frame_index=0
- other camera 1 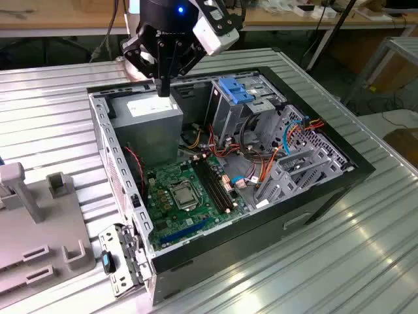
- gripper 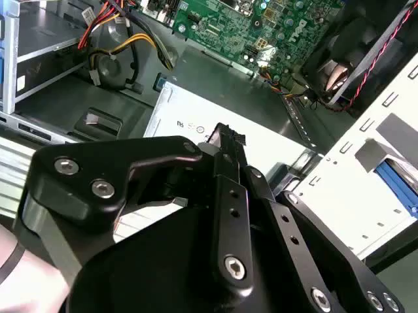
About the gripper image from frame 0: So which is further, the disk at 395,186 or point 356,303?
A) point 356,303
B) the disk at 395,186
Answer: B
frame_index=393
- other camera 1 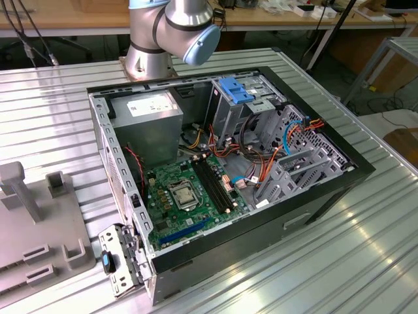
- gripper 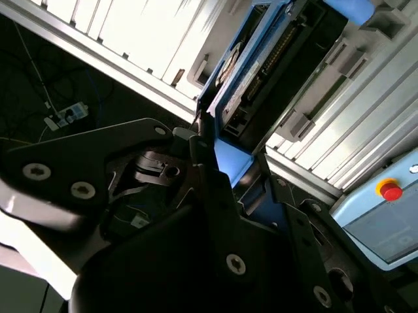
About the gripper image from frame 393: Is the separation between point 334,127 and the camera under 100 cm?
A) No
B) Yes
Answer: B
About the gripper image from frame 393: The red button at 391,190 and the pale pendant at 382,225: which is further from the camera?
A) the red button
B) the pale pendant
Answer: B
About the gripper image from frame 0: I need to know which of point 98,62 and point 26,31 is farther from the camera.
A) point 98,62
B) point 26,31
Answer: A
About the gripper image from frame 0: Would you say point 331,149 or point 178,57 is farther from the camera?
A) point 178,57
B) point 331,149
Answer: A
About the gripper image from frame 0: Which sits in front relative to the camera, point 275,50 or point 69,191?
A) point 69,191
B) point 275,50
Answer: A
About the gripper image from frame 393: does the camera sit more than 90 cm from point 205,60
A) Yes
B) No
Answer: B
